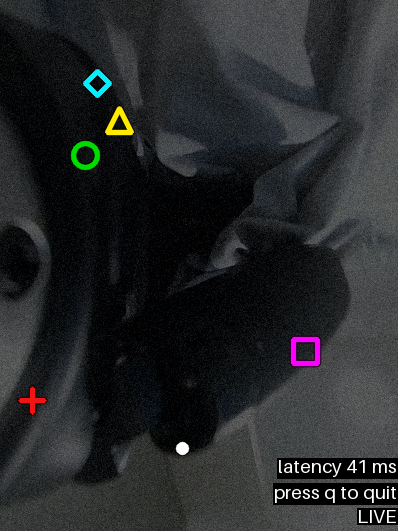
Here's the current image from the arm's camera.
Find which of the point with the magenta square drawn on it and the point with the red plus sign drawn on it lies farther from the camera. point with the magenta square drawn on it
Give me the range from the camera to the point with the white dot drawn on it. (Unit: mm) 59
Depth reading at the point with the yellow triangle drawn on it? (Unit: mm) 67
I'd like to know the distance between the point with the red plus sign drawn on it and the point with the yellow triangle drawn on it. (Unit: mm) 68
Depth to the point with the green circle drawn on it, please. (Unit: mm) 56
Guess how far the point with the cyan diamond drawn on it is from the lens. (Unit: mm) 63
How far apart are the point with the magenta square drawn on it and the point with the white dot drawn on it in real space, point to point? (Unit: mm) 43
